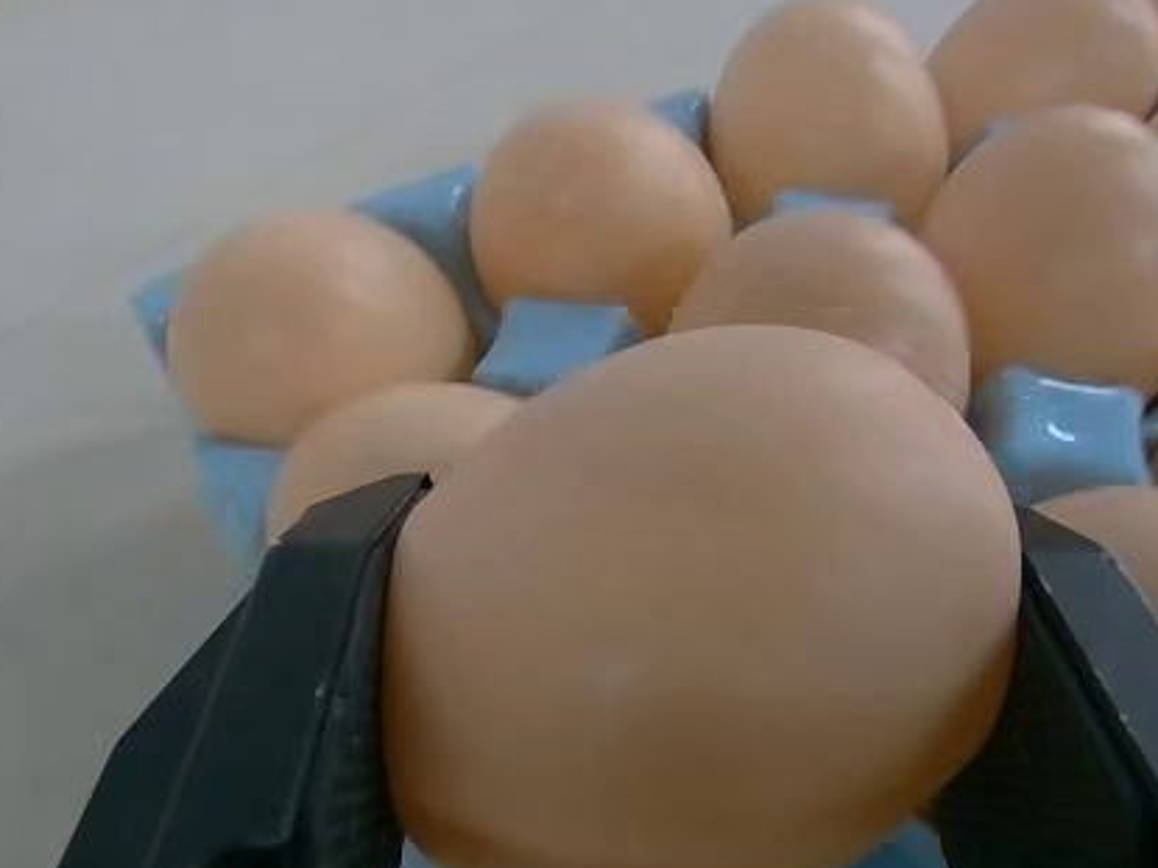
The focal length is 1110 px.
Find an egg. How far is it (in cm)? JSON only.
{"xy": [704, 607], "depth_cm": 7.0}
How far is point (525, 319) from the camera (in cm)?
14.9
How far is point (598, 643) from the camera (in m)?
0.070
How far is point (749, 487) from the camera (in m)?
0.073
